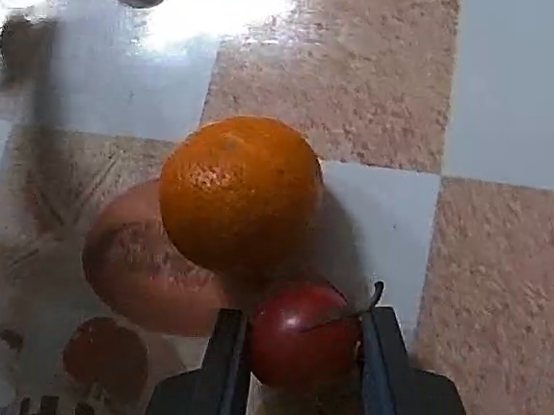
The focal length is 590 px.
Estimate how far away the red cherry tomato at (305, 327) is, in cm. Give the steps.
Real size ≈ 2.3 cm
Edges: (294, 392), (314, 281)
Size in pixels = √((314 − 294)² + (392 − 281)²) = 113 px
Distance from the camera = focal length × real size / size in pixels = 590 × 2.3 / 113 = 12.0 cm
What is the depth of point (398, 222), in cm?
14.1
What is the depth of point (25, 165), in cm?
16.9
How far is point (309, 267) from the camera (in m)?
0.143
